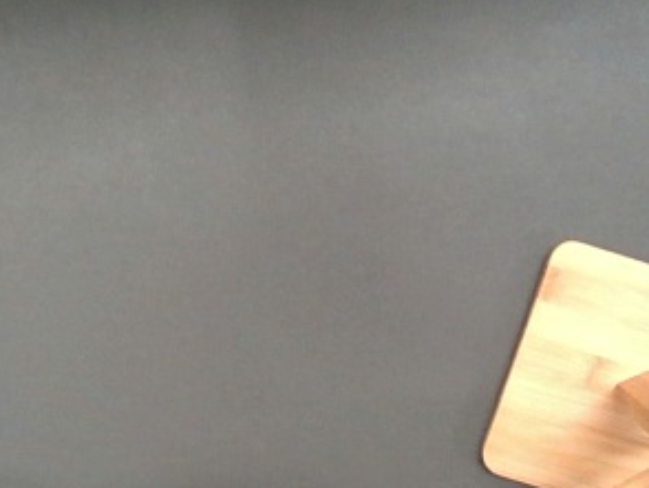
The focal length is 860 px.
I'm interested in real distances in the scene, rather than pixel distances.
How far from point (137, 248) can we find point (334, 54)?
18.1 cm

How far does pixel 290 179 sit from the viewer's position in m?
0.570

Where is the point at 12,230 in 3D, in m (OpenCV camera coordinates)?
(-0.214, -0.009, 0.585)

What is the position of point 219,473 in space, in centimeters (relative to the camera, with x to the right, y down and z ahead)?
(-7.3, 15.9, 57.8)

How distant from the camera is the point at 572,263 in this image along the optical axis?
1.795 feet

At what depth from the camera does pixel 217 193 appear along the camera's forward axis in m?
0.573

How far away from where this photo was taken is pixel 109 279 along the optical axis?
1.904 feet

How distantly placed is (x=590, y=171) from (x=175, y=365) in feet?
0.984

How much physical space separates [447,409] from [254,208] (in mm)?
185

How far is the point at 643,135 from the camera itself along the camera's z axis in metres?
0.553

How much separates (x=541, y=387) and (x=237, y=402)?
203 mm

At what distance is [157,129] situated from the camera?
22.66 inches

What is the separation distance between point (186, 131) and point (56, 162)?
9.2 cm

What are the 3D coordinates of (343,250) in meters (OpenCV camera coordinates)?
(0.012, 0.005, 0.568)

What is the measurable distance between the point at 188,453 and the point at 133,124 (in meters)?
0.225

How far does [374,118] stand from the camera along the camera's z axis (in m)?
0.565

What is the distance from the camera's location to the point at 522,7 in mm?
557

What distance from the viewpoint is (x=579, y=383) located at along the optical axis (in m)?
0.549
